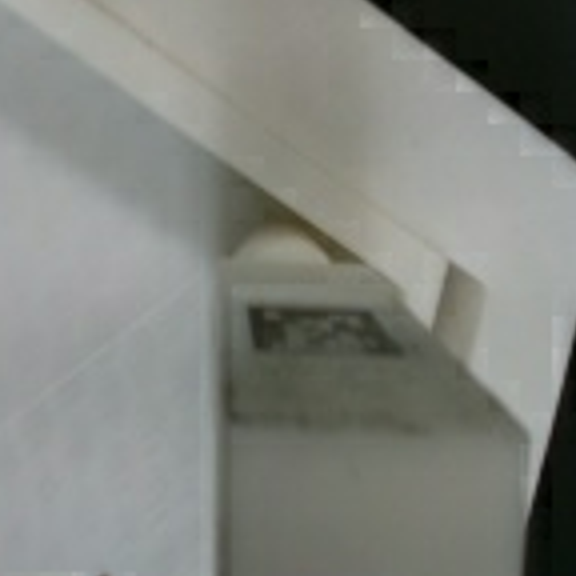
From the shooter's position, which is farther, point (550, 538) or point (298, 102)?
point (550, 538)

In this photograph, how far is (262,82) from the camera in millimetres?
123

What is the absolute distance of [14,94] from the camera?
142mm

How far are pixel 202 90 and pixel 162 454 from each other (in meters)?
0.056

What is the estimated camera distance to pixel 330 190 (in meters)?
0.127

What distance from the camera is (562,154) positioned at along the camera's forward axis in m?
0.131

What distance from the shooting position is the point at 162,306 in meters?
0.150

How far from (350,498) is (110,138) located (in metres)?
0.096

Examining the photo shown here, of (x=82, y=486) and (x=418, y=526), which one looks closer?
(x=418, y=526)

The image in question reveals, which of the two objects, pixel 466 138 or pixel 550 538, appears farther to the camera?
pixel 550 538

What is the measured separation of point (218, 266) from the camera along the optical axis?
150mm

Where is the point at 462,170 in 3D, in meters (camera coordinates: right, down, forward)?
(0.035, -0.013, 0.129)

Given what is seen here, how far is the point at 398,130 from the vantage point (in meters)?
0.127

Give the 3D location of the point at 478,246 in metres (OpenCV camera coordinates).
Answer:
(0.039, -0.005, 0.131)

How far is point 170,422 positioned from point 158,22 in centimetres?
5.7

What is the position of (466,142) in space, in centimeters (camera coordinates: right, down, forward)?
(3.6, -1.7, 12.9)

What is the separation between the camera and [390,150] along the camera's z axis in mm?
127

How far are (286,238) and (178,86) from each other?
0.031 m

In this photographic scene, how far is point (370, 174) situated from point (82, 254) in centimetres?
6.8

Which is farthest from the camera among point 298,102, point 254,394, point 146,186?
point 146,186

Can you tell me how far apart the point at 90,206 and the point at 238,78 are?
4.5cm

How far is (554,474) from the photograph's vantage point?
164 millimetres

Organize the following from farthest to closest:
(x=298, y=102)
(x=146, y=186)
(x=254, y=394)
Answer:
(x=146, y=186)
(x=298, y=102)
(x=254, y=394)
